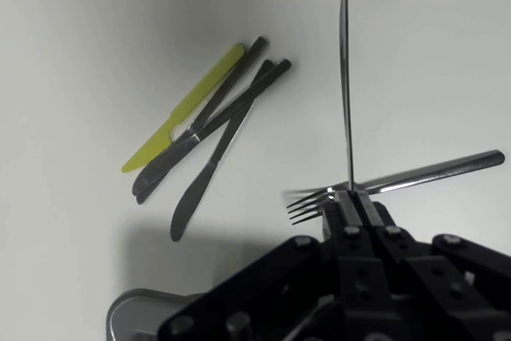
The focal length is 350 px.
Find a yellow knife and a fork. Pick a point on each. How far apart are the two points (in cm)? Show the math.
Yellow knife: pixel (159, 141), depth ≈ 35.7 cm
Fork: pixel (488, 159), depth ≈ 31.8 cm
Offset across the image ≈ 31.8 cm
Depth offset = 35.7 - 31.8 = 3.9 cm
Distance = √(offset across the image² + depth offset²) = √(31.8² + 3.9²) = 32.0 cm
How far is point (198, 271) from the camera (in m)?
0.379
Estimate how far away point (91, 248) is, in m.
0.391
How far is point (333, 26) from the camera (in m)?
0.316
